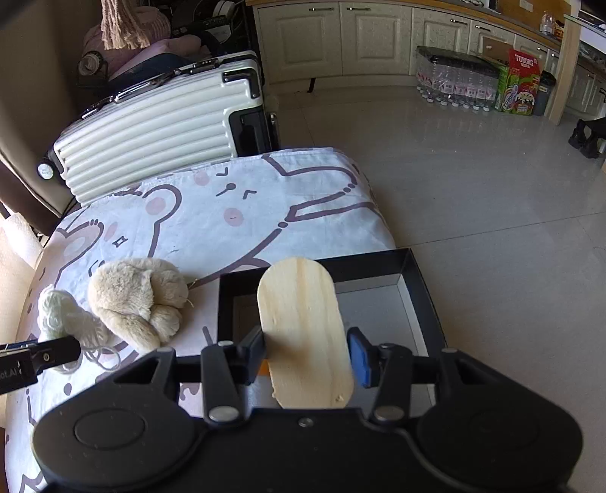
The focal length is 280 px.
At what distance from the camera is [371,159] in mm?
785

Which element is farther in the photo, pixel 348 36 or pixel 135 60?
pixel 348 36

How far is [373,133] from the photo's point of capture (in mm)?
880

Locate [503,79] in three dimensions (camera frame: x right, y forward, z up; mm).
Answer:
(925, 883, 872)

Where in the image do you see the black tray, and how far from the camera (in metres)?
(413, 267), 0.271 metres

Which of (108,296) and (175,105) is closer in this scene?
(108,296)

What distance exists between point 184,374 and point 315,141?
2.965 feet

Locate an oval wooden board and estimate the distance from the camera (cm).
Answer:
(303, 326), 13.3 cm

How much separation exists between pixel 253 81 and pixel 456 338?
58.3cm

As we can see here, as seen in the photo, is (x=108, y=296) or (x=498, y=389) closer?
(x=498, y=389)

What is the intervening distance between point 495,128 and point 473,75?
0.859ft

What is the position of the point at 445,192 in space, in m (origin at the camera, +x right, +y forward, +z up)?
(0.369, 0.681, 0.193)

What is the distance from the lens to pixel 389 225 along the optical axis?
24.44 inches

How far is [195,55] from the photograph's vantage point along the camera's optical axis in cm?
73.5

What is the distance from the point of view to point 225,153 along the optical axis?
0.511 metres

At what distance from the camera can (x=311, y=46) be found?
3.234 ft

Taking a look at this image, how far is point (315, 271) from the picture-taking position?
0.141m

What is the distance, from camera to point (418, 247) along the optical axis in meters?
0.578

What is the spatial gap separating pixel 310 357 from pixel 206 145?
49.2 cm
